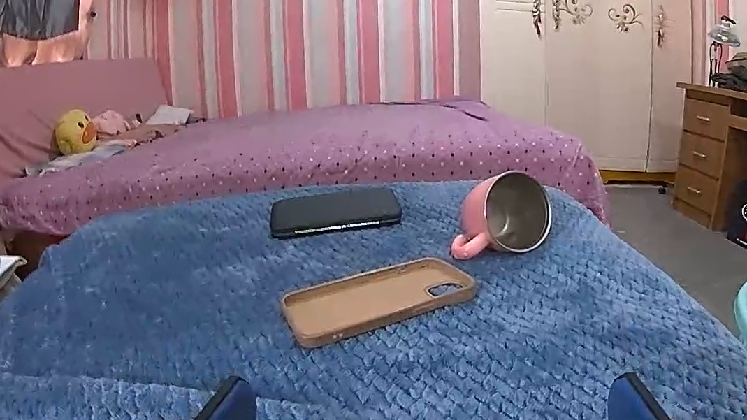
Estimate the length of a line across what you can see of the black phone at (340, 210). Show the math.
Physical span ≈ 15.6 cm
Endpoints: (269, 219), (400, 203)
Span in the image = √((400 − 269)² + (219 − 203)²) = 132 px
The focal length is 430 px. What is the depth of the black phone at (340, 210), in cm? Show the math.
Distance = focal length × physical span / span in the image = 430 × 15.6 / 132 = 50.8 cm
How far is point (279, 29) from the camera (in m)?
2.58
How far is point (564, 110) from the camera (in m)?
2.47
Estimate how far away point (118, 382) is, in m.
0.22
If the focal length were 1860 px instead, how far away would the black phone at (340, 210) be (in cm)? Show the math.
Distance = focal length × physical span / span in the image = 1860 × 15.6 / 132 = 219.8 cm
